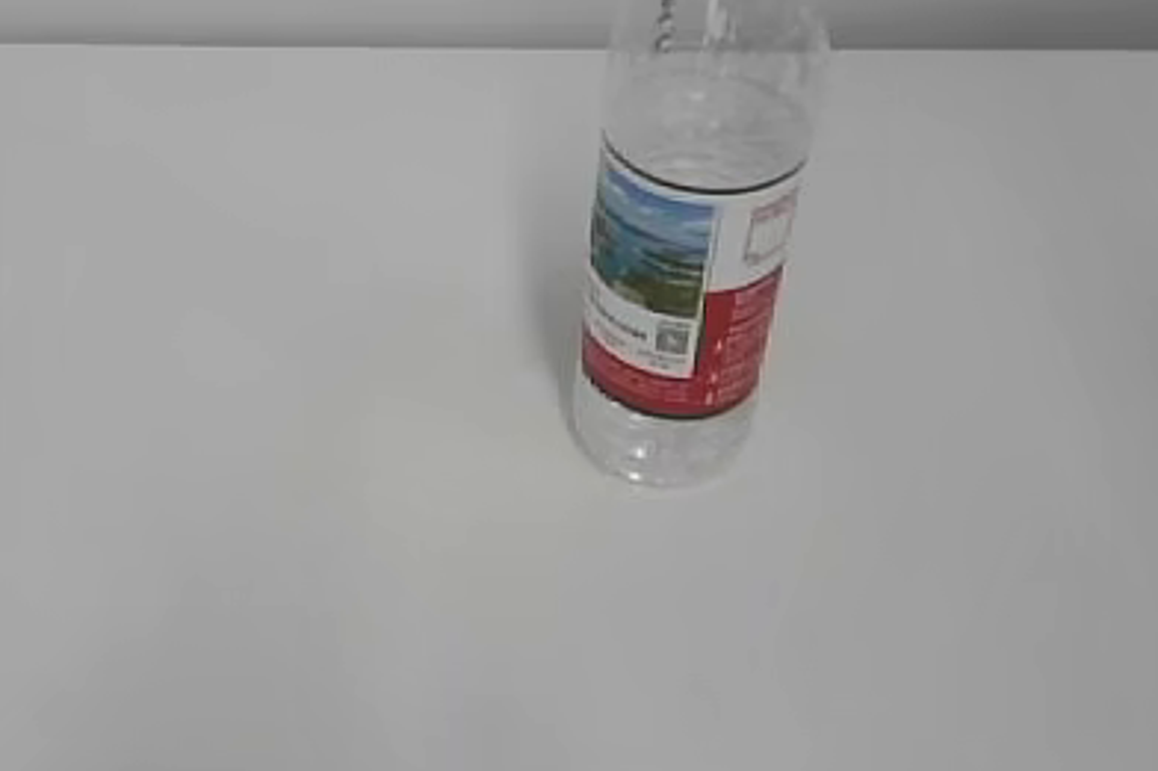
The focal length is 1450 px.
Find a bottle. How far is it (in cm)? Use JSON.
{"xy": [716, 57], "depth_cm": 39.7}
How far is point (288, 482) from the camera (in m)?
0.498
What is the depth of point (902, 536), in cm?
48.4
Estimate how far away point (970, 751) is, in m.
0.423
